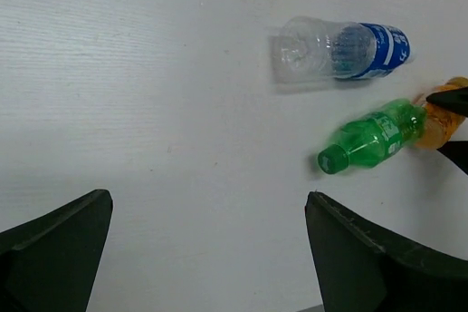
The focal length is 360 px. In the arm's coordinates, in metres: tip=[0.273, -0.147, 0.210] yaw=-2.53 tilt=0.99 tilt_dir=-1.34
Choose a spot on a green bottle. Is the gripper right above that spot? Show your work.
Green bottle: pixel (372, 139)
Where the gripper would land: (107, 177)
Offset right in the image ≈ 0.282 m
Offset up in the image ≈ 0.039 m
Image right, in the arm's axes = (cos(yaw), sin(yaw)) = (cos(-2.53), sin(-2.53)) = (-0.819, -0.574)
Image up, in the arm's axes = (-sin(yaw), cos(yaw)) = (0.574, -0.819)
Move = offset right · image right + offset up · image up = 0.282 · (-0.819, -0.574) + 0.039 · (0.574, -0.819) = (-0.209, -0.194) m
Target = tip + move = (0.273, -0.147) + (-0.209, -0.194) = (0.064, -0.341) m
Distance to move = √((-0.209)² + (-0.194)²) = 0.285 m
Lined up (within 0.02 m)? 0.285 ≥ 0.02, so no
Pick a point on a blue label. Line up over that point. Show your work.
Blue label: pixel (392, 53)
Where the gripper would land: (107, 177)
Offset right in the image ≈ 0.301 m
Offset up in the image ≈ 0.137 m
Image right, in the arm's axes = (cos(yaw), sin(yaw)) = (cos(-2.53), sin(-2.53)) = (-0.819, -0.574)
Image up, in the arm's axes = (-sin(yaw), cos(yaw)) = (0.574, -0.819)
Move = offset right · image right + offset up · image up = 0.301 · (-0.819, -0.574) + 0.137 · (0.574, -0.819) = (-0.168, -0.285) m
Target = tip + move = (0.273, -0.147) + (-0.168, -0.285) = (0.105, -0.432) m
Distance to move = √((-0.168)² + (-0.285)²) = 0.331 m
Lined up already (within 0.02 m)? 0.331 ≥ 0.02, so no
